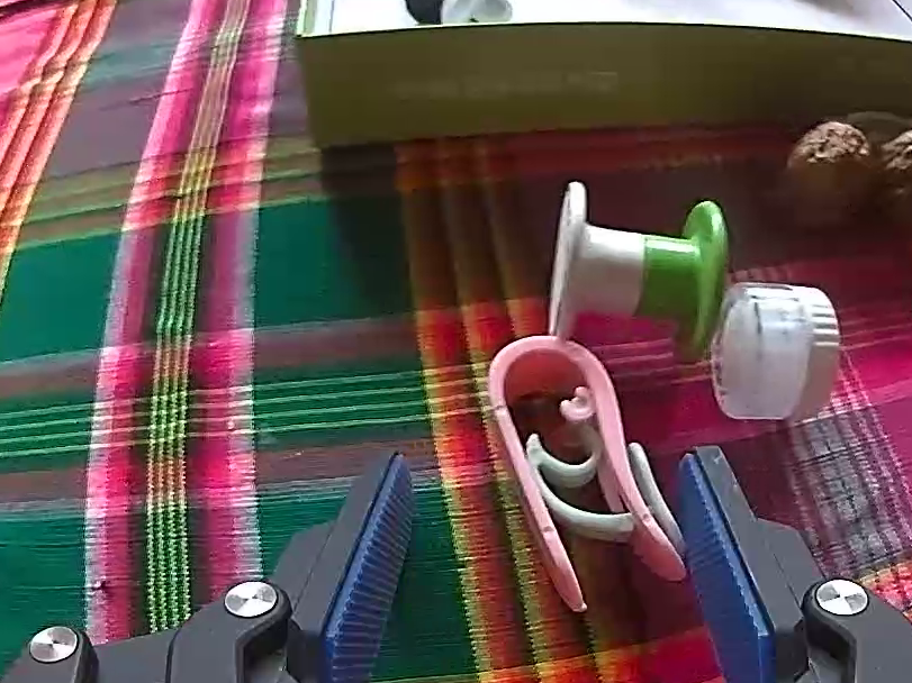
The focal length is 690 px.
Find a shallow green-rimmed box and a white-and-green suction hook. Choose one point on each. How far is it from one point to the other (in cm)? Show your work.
Shallow green-rimmed box: at (601, 44), depth ≈ 16.2 cm
White-and-green suction hook: at (620, 272), depth ≈ 12.6 cm
Difference in the image plane ≈ 5.7 cm
Depth difference = 16.2 - 12.6 = 3.6 cm
Distance = √(difference in the image plane² + depth difference²) = √(5.7² + 3.6²) = 6.7 cm
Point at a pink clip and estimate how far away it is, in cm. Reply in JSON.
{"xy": [551, 369], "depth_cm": 12.7}
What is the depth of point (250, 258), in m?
0.155
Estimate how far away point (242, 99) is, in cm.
18.9
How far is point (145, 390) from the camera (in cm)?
13.2
